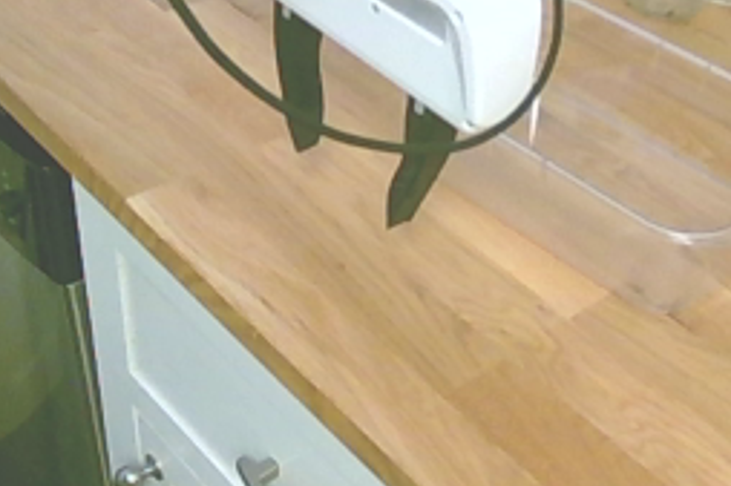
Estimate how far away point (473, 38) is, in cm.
50.3
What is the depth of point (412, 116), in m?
0.57
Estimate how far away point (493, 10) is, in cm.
50.2
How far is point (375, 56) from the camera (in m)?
0.57
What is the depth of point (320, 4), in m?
0.58
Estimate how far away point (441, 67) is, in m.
0.53
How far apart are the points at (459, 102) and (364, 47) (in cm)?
6.9
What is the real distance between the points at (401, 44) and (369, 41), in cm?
2.4
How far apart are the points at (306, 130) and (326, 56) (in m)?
0.05
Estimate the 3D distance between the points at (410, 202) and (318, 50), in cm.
10.3
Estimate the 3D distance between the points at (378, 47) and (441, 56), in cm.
4.6
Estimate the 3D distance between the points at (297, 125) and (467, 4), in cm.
19.3
